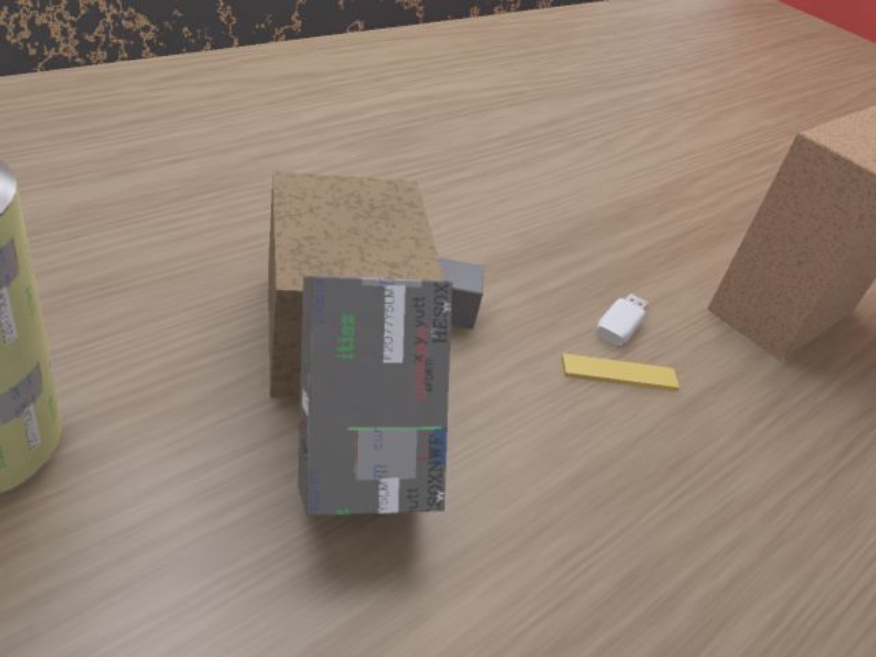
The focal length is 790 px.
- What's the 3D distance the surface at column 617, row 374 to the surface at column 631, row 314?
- 5 cm
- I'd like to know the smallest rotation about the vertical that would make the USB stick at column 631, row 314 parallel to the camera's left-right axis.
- 56°
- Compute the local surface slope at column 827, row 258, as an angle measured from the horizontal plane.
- 90°
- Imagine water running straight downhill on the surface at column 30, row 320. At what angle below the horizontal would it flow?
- 90°
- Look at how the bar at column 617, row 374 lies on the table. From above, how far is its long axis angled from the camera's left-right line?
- 0°
